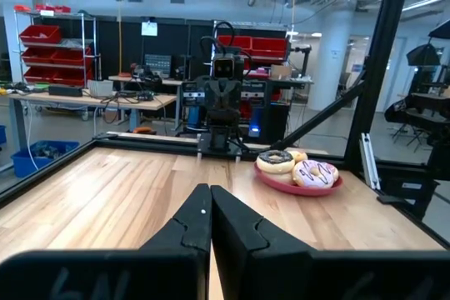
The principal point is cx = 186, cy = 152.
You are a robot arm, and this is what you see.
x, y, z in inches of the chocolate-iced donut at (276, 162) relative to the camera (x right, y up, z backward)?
(7.7, -0.9, -23.0)
